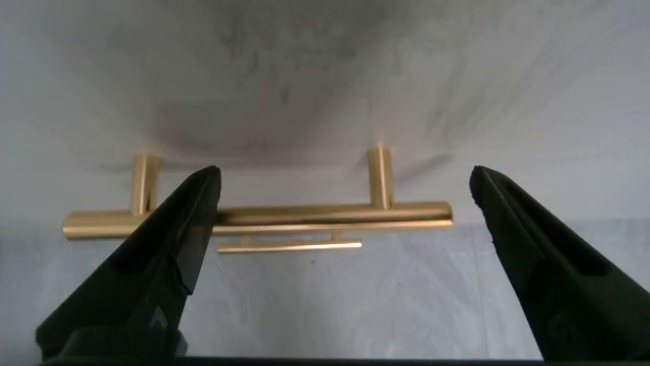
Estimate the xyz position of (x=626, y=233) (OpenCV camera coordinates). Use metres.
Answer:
(0.471, 0.079, 0.508)

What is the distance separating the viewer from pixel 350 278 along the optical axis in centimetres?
48.7

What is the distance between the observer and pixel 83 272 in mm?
477

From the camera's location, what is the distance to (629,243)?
50.4 cm

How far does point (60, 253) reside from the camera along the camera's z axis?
488 mm

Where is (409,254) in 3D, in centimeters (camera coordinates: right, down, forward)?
(13.0, 10.8, 49.5)

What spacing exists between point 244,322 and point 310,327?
3.75 inches

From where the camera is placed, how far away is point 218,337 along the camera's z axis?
471mm

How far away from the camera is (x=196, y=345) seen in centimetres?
46.8

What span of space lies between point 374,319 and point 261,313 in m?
0.163

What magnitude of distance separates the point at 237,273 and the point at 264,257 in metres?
0.046

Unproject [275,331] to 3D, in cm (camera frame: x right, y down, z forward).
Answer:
(-6.7, 21.4, 47.3)

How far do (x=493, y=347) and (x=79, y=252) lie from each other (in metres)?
0.622

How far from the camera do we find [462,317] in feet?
1.577

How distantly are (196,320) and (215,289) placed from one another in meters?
0.050

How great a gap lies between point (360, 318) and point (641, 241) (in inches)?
17.74

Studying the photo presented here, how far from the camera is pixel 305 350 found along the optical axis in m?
0.470

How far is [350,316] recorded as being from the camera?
0.478 m
